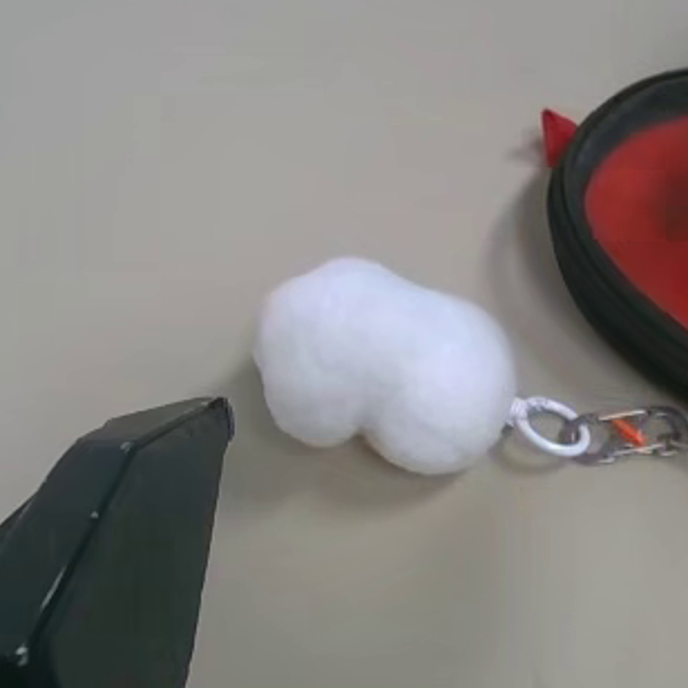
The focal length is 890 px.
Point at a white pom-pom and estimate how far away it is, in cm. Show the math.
Location: (369, 354)
Endpoints: (257, 332), (513, 397)
Size in the image = √((513 − 257)² + (397 − 332)²) = 264 px
Real size ≈ 5.9 cm
Depth = focal length × real size ÷ size in the image = 890 × 5.9 ÷ 264 = 19.9 cm
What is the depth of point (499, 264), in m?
0.26
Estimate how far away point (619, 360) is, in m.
0.24
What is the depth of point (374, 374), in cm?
19.3
